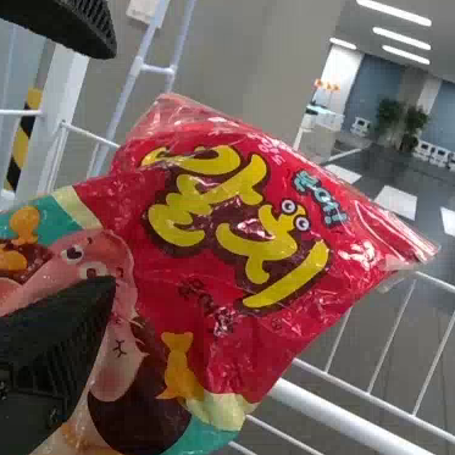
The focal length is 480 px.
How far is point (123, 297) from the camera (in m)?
0.178
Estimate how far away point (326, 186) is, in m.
0.214
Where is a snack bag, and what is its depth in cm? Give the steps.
Position in the image: (237, 249)
Edge pixels: (76, 186), (265, 393)
Apparent span = sqrt((265 - 76)^2 + (393 - 186)^2) = 280 px
Physical span ≈ 11.1 cm
Distance = focal length * physical span / apparent span = 480 * 11.1 / 280 = 19.0 cm
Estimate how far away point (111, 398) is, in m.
0.172
